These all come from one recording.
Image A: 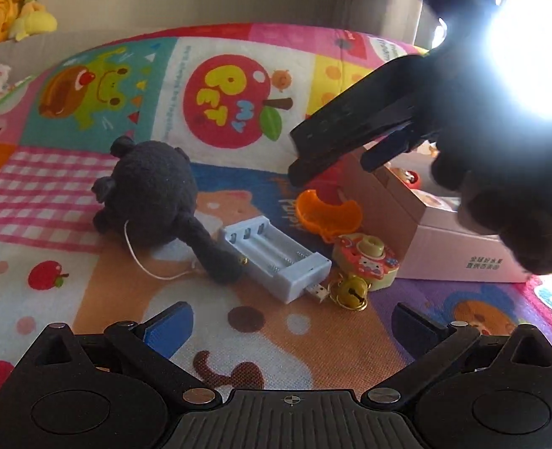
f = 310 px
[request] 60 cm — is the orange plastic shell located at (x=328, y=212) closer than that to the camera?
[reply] yep
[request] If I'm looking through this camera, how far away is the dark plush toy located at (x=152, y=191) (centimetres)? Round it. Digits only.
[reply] 20
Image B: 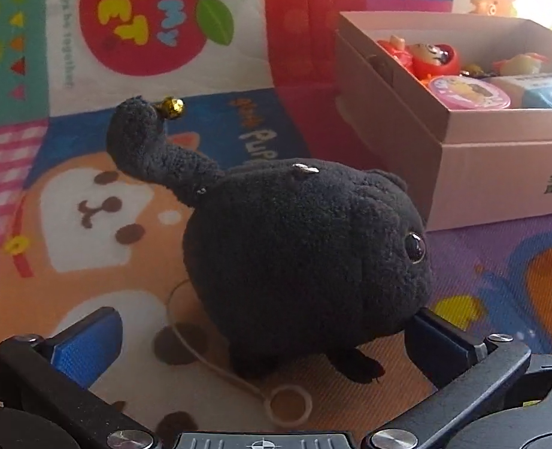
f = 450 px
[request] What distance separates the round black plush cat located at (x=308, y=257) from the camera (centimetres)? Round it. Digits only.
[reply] 12
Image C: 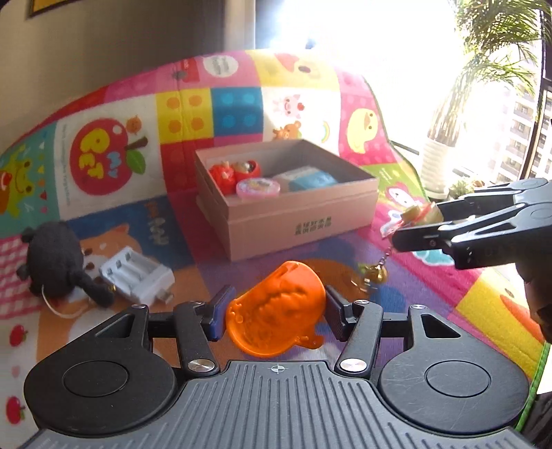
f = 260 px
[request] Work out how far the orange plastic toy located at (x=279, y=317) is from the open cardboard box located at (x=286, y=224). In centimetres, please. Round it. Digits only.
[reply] 16
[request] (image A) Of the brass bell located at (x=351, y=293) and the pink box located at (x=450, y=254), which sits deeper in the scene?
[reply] pink box
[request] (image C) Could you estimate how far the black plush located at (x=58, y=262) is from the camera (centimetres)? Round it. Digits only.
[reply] 18
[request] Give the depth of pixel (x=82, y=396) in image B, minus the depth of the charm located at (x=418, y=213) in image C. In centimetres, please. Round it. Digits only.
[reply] -11
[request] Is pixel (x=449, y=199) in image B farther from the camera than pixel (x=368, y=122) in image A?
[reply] yep
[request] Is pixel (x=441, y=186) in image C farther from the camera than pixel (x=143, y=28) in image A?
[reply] yep
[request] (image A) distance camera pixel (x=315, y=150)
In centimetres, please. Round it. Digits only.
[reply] 17
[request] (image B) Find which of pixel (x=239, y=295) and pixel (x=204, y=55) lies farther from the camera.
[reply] pixel (x=204, y=55)
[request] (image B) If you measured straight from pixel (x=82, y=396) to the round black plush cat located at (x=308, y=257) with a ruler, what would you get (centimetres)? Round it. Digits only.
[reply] 7
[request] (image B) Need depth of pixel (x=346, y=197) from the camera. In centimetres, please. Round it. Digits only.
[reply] 13
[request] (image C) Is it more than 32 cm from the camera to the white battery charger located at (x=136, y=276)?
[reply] nope
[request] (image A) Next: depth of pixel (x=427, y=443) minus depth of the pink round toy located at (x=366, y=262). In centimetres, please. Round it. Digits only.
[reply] -18
